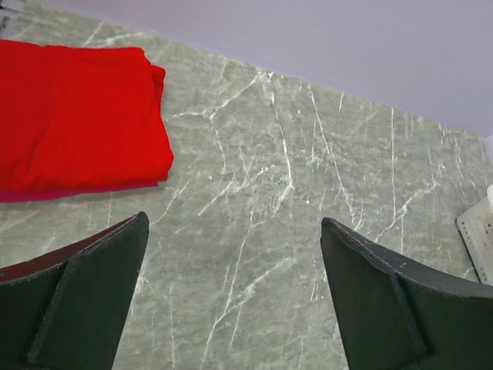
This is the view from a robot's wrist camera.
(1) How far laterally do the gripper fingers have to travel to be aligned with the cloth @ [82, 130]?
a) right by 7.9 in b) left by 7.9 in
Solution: b
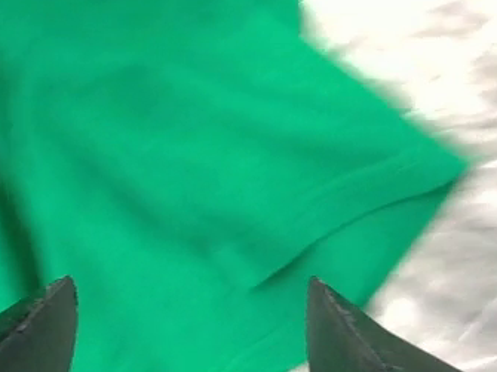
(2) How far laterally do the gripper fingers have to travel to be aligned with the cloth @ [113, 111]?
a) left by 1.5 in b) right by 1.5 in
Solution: a
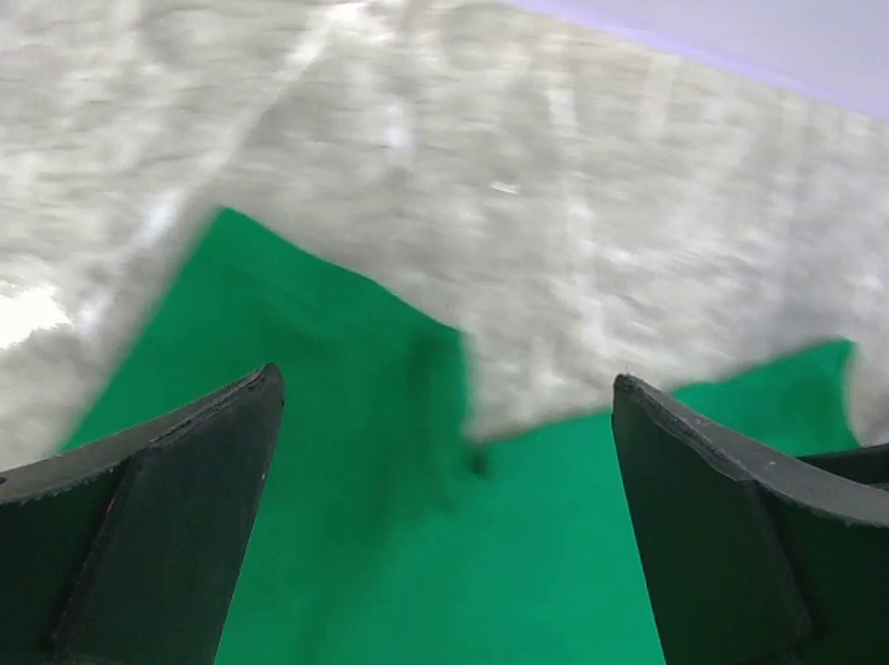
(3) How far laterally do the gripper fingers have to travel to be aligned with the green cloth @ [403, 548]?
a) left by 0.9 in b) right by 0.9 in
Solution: a
